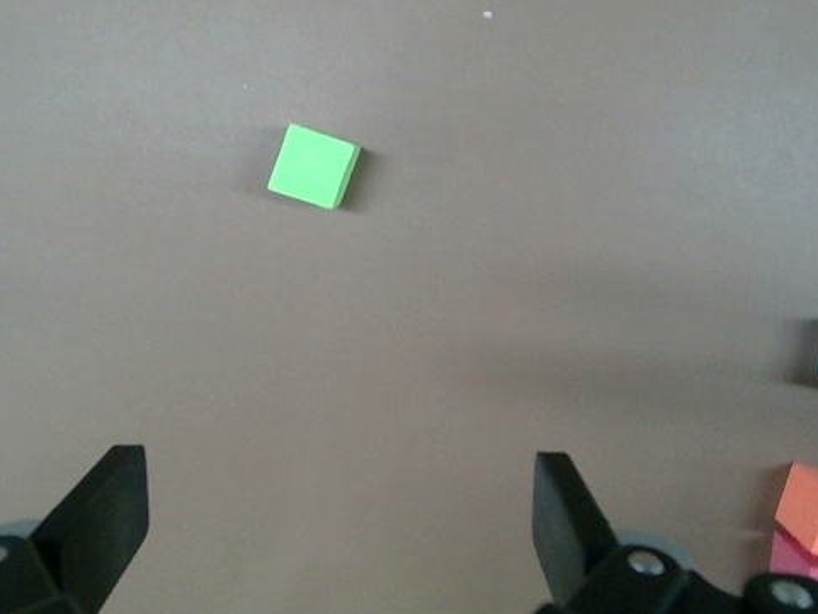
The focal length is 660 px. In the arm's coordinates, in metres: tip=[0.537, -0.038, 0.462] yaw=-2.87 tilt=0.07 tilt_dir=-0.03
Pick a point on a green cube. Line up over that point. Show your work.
Green cube: pixel (315, 162)
Spot straight below the gripper: (404, 268)
Gap right in the image ≈ -0.073 m
Gap up in the image ≈ 0.099 m
Image right, in the arm's axes = (cos(yaw), sin(yaw)) = (cos(-2.87), sin(-2.87)) = (-0.963, -0.268)
Image up, in the arm's axes = (-sin(yaw), cos(yaw)) = (0.268, -0.963)
Move = gap right · image right + gap up · image up = -0.073 · (-0.963, -0.268) + 0.099 · (0.268, -0.963) = (0.097, -0.076) m
Target = tip + move = (0.537, -0.038) + (0.097, -0.076) = (0.634, -0.114) m
Length of the move = √(0.097² + (-0.076)²) = 0.123 m
Already lined up (within 0.02 m)? 0.123 ≥ 0.02, so no
